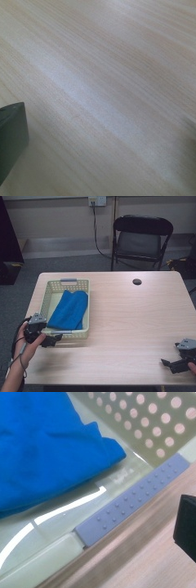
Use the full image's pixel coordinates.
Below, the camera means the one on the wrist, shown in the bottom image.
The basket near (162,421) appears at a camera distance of 0.191m.
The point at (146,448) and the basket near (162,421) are 0.033m apart.
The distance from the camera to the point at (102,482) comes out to 0.202m.
